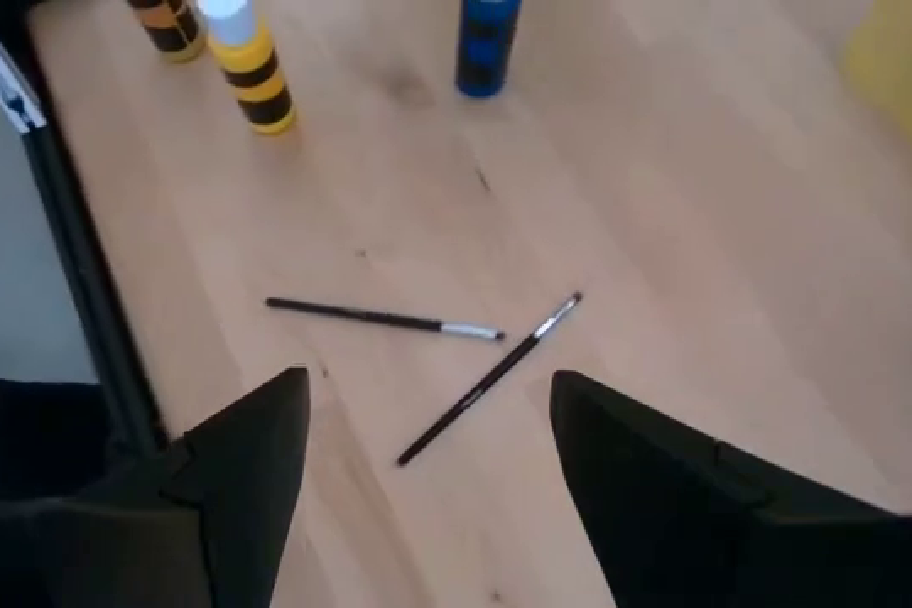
What tool-frame translation puts the tip on the white cap in cm? left by 8.6, then up by 8.8, then forward by 21.8
